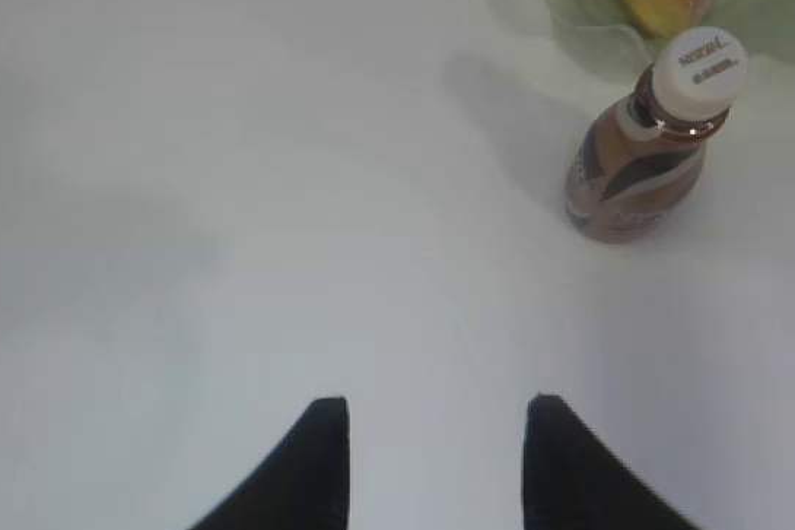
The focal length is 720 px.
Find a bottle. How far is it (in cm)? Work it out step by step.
Location: (636, 167)
Edges: (621, 99), (699, 174)
Size in the image = sqrt((699 - 621)^2 + (174 - 99)^2) = 108 px
Actual size ≈ 5.1 cm
Depth = focal length * actual size / size in the image = 720 * 5.1 / 108 = 34.0 cm
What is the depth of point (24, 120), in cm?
44.9
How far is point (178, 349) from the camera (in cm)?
41.4
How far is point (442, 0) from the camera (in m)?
0.460
